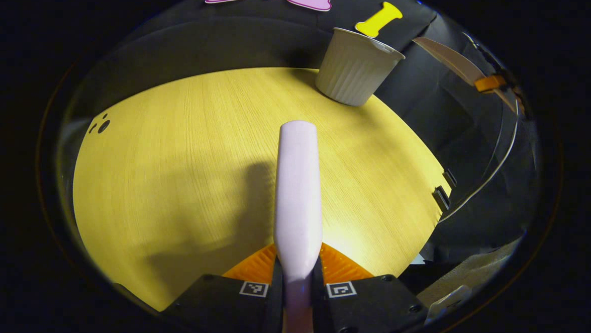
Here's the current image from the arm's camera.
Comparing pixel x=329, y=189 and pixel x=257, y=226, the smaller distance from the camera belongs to pixel x=257, y=226.
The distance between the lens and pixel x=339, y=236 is 21.6 cm.
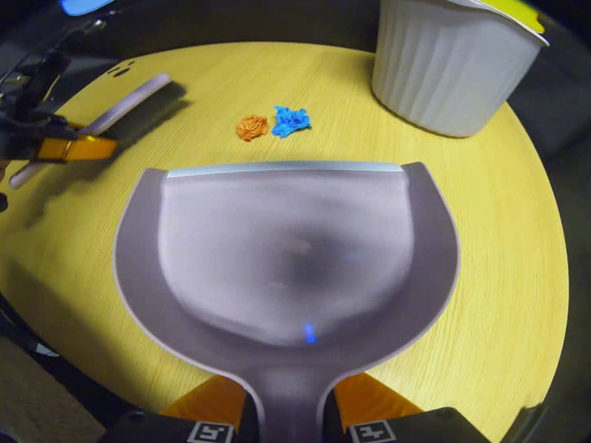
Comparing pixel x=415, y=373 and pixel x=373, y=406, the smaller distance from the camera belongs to pixel x=373, y=406.
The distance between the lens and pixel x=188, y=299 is 15.4 cm.
